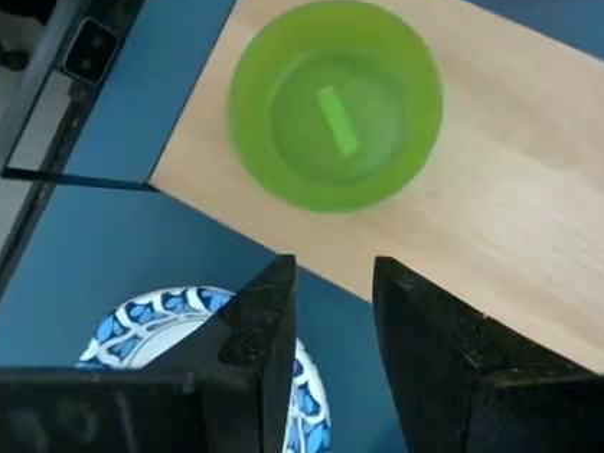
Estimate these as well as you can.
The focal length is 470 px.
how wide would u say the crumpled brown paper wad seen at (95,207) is I don't see a crumpled brown paper wad.
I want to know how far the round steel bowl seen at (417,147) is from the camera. I'd need a view that shows the round steel bowl, and this one doesn't.
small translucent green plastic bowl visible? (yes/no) yes
